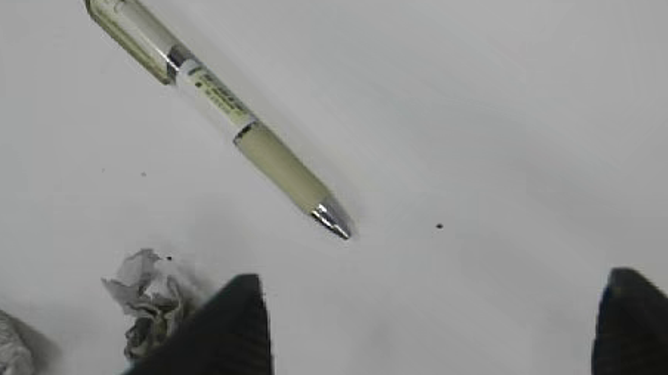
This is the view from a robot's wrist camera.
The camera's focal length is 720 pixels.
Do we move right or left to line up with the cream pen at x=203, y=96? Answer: Left, I think.
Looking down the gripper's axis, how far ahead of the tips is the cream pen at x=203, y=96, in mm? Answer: 150 mm or so.
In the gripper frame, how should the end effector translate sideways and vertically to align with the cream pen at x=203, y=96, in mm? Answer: Shift 79 mm to the left and 22 mm down.
